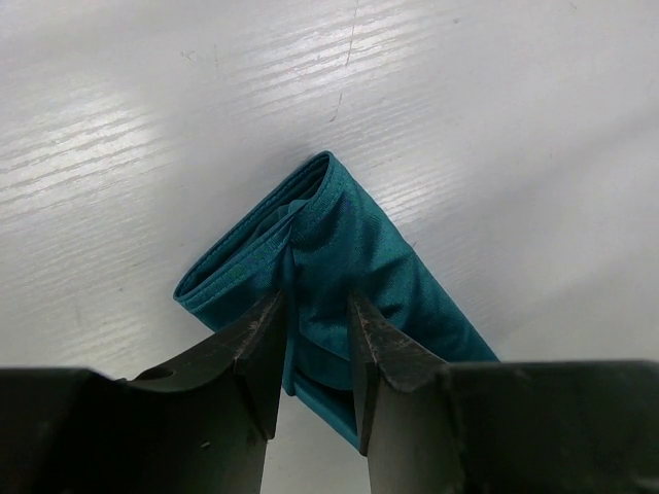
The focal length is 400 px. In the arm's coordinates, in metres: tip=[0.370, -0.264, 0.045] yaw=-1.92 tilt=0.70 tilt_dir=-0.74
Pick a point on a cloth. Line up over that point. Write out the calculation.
Cloth: pixel (316, 241)
Going straight down, the gripper lands at: (307, 285)
Offset right in the image ≈ 0.003 m
Offset up in the image ≈ 0.018 m
Image right, in the arm's axes = (cos(yaw), sin(yaw)) = (cos(-1.92), sin(-1.92)) = (-0.342, -0.940)
Image up, in the arm's axes = (-sin(yaw), cos(yaw)) = (0.940, -0.342)
Move = offset right × image right + offset up × image up = 0.003 × (-0.342, -0.940) + 0.018 × (0.940, -0.342) = (0.016, -0.009) m
Goal = tip + move = (0.370, -0.264) + (0.016, -0.009) = (0.386, -0.273) m
Distance to move = √(0.016² + (-0.009)²) = 0.018 m
Already lined up (within 0.02 m)? 0.018 < 0.02, so yes
